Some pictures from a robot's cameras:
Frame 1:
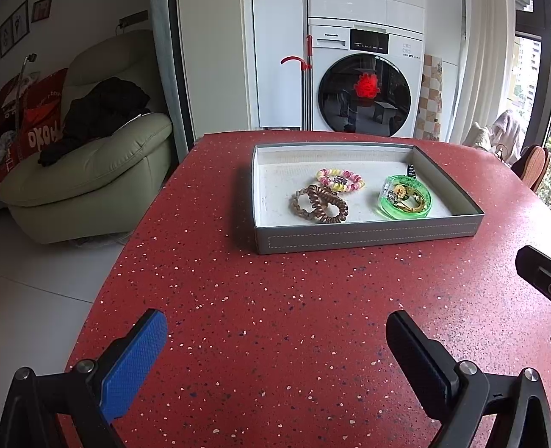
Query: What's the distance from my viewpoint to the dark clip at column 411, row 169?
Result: 34.3 cm
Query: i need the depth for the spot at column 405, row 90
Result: 112.3 cm
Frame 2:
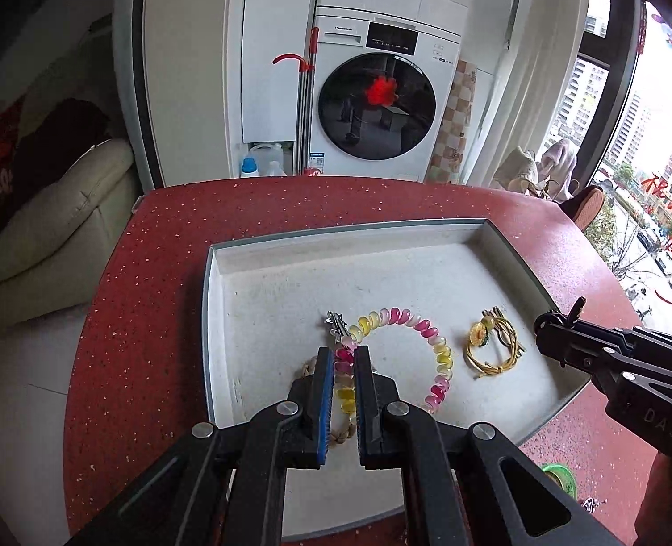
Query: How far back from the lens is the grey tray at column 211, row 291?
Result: 19.5 cm
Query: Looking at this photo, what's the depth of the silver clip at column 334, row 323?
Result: 20.5 cm
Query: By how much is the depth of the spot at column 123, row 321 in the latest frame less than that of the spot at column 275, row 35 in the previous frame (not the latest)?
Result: 85.5 cm
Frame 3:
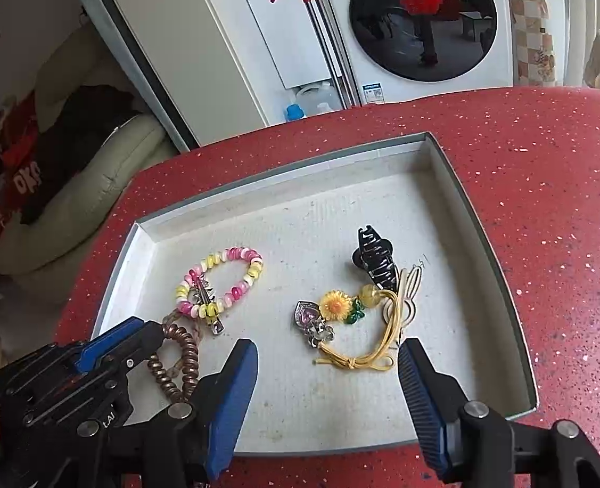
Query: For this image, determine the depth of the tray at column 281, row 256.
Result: 24.8 cm
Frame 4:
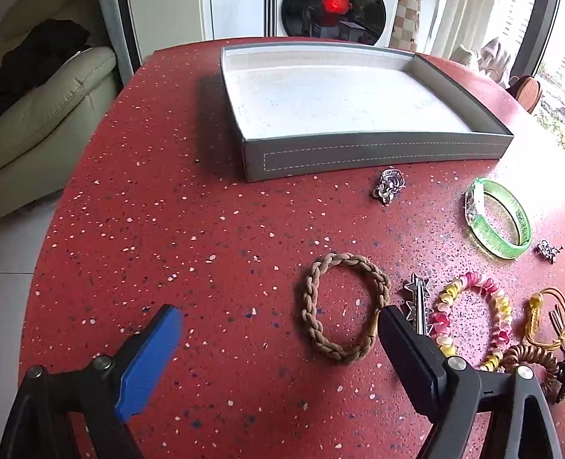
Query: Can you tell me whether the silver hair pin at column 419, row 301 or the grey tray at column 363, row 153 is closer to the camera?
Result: the silver hair pin
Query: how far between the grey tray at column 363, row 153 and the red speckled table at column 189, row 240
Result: 13.4 cm
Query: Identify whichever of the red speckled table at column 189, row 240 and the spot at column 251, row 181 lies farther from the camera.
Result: the spot at column 251, row 181
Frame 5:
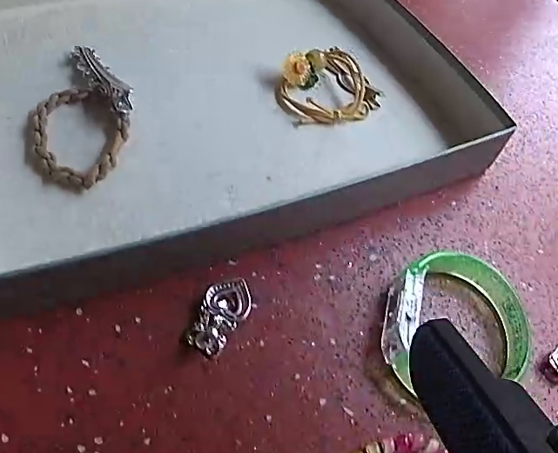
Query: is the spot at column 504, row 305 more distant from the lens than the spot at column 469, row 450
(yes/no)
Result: yes
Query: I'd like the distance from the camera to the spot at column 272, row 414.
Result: 19.5 cm
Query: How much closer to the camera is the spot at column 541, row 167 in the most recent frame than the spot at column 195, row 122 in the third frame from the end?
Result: 66.5 cm
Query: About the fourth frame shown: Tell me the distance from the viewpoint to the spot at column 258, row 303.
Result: 13.8 cm
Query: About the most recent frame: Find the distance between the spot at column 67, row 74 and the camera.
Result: 26.3 cm
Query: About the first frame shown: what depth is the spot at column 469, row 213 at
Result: 28.8 cm
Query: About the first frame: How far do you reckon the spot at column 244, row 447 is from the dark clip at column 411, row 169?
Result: 38.5 cm
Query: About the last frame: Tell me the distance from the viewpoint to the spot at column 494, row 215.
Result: 28.9 cm
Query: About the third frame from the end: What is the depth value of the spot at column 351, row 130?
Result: 33.8 cm
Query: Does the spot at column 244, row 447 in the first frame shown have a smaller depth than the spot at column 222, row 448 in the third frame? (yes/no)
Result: no
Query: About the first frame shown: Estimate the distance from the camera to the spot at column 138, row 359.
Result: 7.5 cm
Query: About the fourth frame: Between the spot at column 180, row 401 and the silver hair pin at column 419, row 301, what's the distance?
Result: 13.9 cm
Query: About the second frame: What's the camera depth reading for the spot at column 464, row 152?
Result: 122.4 cm
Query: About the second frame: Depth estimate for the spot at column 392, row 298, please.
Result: 23.2 cm
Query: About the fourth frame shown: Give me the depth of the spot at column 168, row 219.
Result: 16.9 cm
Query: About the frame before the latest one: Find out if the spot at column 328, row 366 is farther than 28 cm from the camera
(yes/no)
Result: no
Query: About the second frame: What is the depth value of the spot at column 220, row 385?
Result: 15.6 cm
